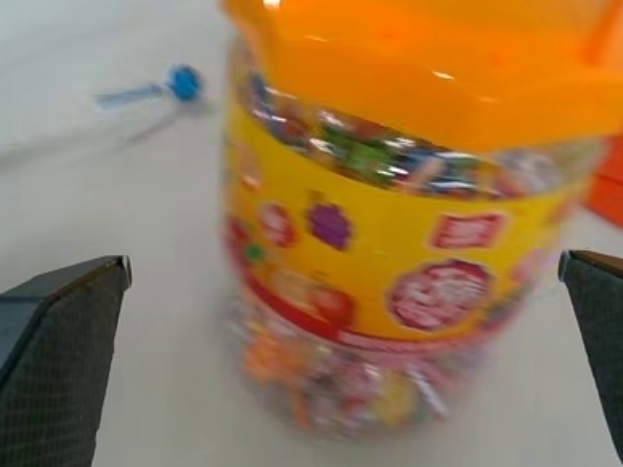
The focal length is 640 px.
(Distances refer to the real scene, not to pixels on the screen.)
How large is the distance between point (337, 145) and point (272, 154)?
27 millimetres

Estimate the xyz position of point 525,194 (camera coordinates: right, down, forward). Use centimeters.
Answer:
(6.5, -1.2, 19.2)

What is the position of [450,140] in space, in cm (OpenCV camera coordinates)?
(3.7, -2.5, 17.0)

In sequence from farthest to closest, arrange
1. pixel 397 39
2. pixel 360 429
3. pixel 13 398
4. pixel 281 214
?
pixel 360 429 > pixel 281 214 > pixel 397 39 > pixel 13 398

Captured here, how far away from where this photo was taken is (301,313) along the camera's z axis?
0.238 metres

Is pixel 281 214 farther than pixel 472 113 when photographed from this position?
Yes

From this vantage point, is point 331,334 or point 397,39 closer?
point 397,39

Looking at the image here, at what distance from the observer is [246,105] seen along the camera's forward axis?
204 millimetres

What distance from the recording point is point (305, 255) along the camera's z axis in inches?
8.56

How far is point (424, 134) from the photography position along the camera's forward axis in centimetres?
17.0

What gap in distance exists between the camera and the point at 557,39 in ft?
0.549

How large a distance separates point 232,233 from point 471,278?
0.096 metres

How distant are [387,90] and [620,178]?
1.057ft

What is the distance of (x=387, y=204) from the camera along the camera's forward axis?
0.189 m

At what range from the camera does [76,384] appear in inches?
3.15

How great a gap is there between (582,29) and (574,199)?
6.2cm

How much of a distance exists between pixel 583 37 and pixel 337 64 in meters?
0.068

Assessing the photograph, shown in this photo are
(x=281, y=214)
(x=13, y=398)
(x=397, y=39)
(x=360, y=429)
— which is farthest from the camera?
(x=360, y=429)

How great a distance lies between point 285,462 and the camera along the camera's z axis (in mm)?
284

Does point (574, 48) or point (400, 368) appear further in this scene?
point (400, 368)

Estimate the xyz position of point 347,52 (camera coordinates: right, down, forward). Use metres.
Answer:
(0.010, -0.048, 0.167)

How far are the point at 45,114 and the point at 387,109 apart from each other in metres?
0.348

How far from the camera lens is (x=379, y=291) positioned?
214mm
